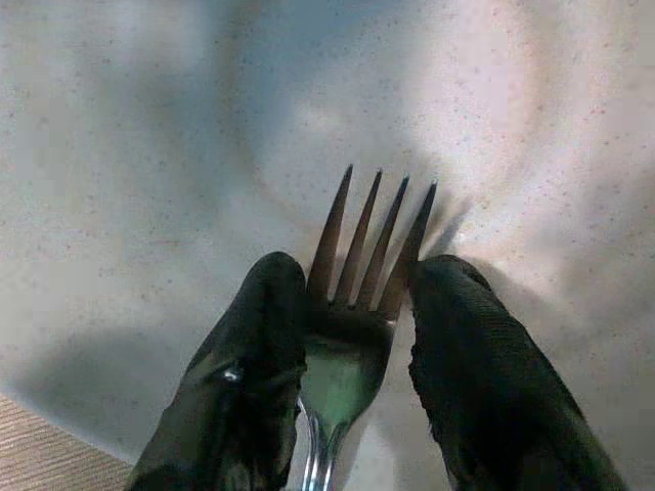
Input: Need depth of the point at [289, 30] from the camera.
Output: 102 mm
Input: Is the point at [25, 338] less than 40 mm away from where the picture was taken?
Output: no
Input: Along the viewing direction, how far away is the point at [623, 86]?
Output: 96 mm
Input: how far apart the point at [354, 365] and the point at [289, 30]
Output: 85 mm
